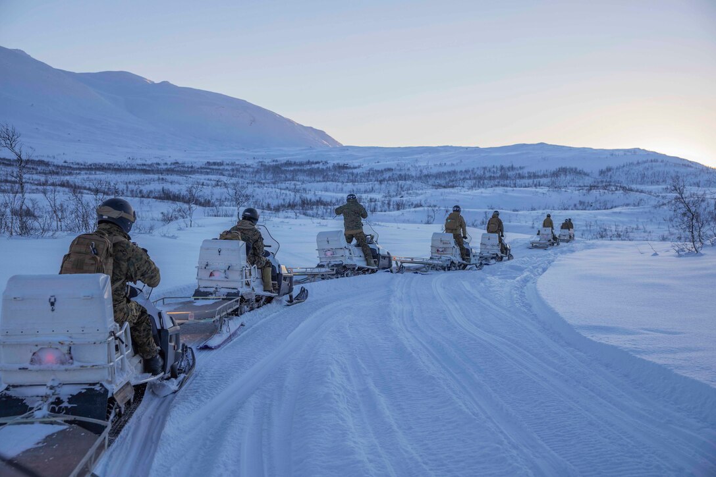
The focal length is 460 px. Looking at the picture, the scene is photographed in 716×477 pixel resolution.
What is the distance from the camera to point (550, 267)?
1375 centimetres

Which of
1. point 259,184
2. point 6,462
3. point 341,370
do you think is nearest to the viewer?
point 6,462

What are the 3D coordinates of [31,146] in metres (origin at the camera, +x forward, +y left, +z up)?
(69.98, 50.16, 14.13)

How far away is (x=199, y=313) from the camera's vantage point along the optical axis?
615 centimetres

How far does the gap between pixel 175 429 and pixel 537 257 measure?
16.4m

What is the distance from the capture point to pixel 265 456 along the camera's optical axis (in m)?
3.30

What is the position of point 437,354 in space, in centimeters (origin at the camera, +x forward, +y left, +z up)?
(553, -97, -141)

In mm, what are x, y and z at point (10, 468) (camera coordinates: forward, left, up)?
(2396, 1833, -1214)

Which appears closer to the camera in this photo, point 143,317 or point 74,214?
point 143,317

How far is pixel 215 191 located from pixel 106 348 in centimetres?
4458

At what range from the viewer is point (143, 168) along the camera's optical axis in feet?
210

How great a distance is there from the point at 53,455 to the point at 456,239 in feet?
43.9

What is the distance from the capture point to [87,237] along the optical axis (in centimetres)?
362

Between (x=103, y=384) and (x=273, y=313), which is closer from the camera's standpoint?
(x=103, y=384)

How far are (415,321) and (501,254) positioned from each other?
1106 cm

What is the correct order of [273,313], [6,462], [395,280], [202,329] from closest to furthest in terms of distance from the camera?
[6,462] → [202,329] → [273,313] → [395,280]

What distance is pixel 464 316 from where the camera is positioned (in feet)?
24.9

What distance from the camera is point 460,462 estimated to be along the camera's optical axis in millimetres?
3161

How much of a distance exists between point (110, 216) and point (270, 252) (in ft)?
16.4

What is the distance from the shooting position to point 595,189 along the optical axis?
60.6 metres

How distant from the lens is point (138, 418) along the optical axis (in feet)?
12.9

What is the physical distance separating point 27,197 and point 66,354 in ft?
88.1

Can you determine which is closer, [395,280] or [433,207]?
[395,280]
